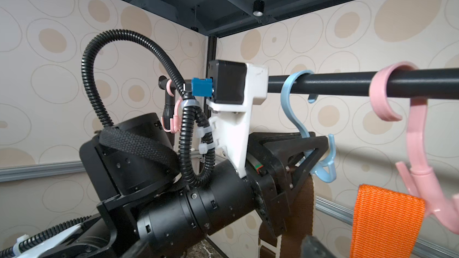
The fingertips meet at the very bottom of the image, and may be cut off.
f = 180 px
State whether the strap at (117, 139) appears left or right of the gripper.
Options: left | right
left

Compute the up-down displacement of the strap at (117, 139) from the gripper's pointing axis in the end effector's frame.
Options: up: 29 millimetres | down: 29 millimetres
up: 29 millimetres

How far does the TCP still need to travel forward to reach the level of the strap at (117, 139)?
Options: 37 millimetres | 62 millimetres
62 millimetres

